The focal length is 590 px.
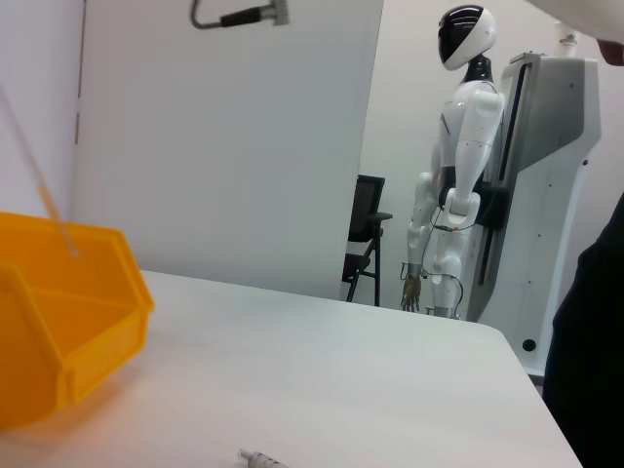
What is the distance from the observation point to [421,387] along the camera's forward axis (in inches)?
22.11

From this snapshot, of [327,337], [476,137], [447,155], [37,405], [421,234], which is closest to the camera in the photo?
[37,405]

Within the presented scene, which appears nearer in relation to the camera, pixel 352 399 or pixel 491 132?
pixel 352 399

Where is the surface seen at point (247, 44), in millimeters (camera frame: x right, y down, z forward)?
(-78, -258, 802)

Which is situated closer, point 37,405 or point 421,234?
point 37,405

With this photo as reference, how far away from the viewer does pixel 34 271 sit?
20.10 inches

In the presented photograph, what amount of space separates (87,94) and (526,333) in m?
1.701

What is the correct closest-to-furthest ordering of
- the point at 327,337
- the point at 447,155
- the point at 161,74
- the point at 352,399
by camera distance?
the point at 352,399 → the point at 327,337 → the point at 161,74 → the point at 447,155

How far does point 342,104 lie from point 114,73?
318mm

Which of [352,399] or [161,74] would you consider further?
[161,74]

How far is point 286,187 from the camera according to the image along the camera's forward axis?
0.835 metres

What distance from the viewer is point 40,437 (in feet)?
1.324

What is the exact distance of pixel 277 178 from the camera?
2.735 ft

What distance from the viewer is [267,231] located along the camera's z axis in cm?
85.0

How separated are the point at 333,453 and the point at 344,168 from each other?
47.0 cm

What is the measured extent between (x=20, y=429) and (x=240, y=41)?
1.859 ft

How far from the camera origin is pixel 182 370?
53.4 cm

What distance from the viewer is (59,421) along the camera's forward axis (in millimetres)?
426

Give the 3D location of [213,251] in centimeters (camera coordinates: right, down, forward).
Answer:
(-13.4, 2.1, 86.1)

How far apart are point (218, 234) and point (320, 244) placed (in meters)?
0.147

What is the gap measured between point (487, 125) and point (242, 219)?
1220 millimetres

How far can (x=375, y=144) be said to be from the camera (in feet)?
8.825

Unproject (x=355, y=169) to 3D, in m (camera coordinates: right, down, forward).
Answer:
(0.069, -0.093, 0.821)
